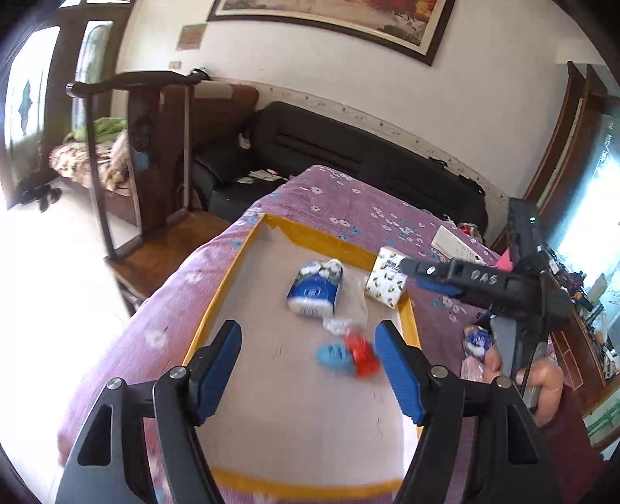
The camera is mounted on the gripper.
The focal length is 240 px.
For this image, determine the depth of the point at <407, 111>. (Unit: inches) 54.9 in
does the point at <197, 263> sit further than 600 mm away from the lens no
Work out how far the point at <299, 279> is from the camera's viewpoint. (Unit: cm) 29.4 cm
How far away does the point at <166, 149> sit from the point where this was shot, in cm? 95.3 cm
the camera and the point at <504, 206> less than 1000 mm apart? no
